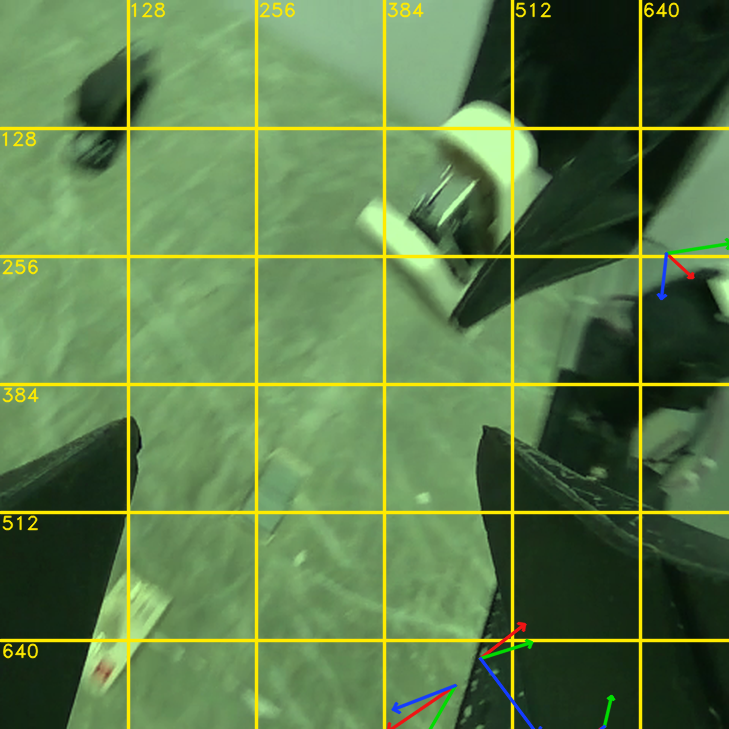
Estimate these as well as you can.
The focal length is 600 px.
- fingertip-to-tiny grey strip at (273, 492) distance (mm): 267
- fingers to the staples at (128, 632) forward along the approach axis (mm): 11
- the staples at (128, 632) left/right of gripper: left
